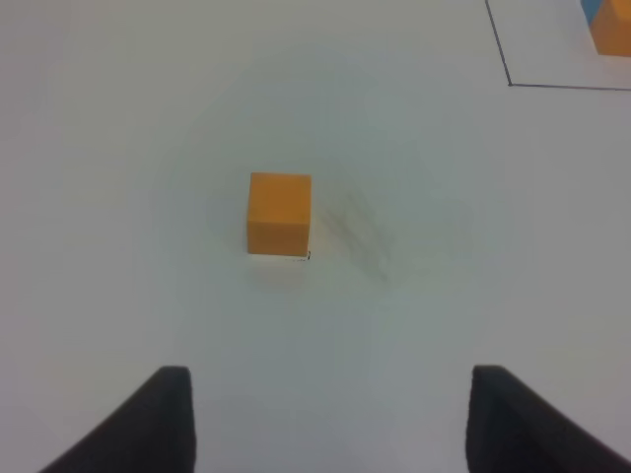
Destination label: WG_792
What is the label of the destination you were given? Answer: The destination label is WG_792.
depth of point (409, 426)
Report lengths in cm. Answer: Around 27.7cm
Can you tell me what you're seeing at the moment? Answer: I see an orange block on a pale, smooth surface, with the dark tips of my gripper at the bottom and part of another orange object beside something blue in the top right corner.
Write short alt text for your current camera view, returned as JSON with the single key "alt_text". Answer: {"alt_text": "An orange block on a pale surface, seen from above between two dark gripper fingers, with orange and blue shapes in the top right corner."}
